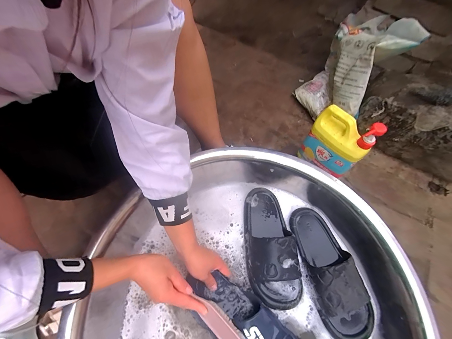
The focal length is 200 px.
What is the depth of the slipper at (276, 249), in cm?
46.5
